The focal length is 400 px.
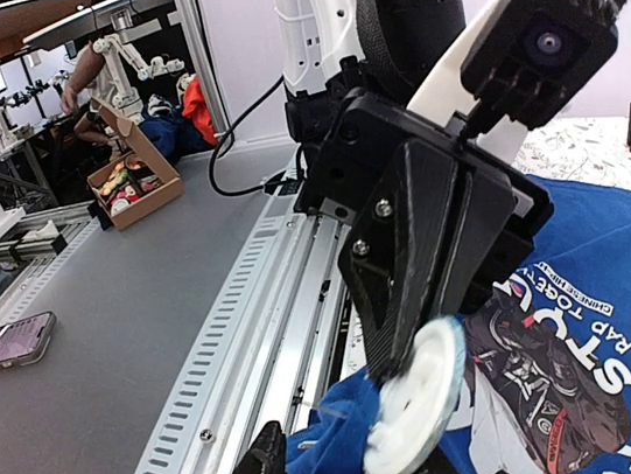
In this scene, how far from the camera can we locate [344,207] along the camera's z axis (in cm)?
17.6

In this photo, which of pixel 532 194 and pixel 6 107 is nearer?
pixel 532 194

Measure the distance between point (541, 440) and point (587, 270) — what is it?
17.3 cm

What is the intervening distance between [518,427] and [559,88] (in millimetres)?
205

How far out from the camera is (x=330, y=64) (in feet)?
0.889

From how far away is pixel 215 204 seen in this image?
587 mm

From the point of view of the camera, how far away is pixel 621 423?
0.187 metres

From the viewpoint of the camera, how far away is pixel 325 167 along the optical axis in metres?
0.161

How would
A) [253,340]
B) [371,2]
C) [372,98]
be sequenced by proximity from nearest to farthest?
1. [372,98]
2. [371,2]
3. [253,340]

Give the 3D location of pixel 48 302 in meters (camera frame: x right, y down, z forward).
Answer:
(-0.377, 0.093, 0.471)

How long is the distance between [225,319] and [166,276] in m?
0.130

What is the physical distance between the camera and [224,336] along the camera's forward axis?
1.153 feet

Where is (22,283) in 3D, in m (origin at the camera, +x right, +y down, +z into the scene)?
(-0.495, 0.079, 0.545)

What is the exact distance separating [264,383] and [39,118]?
13.124ft

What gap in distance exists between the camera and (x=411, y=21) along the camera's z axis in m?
0.178

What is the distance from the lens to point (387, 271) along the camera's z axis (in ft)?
0.503

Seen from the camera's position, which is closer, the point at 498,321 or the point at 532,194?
the point at 532,194

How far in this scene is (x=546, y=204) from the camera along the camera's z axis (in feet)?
0.492

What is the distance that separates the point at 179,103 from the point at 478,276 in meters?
0.810

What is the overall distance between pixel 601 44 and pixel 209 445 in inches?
12.43

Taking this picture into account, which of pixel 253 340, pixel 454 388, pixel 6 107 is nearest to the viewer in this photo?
pixel 454 388

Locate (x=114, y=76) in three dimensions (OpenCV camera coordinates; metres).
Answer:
(-0.673, -0.527, 1.138)

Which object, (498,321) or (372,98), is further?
(498,321)
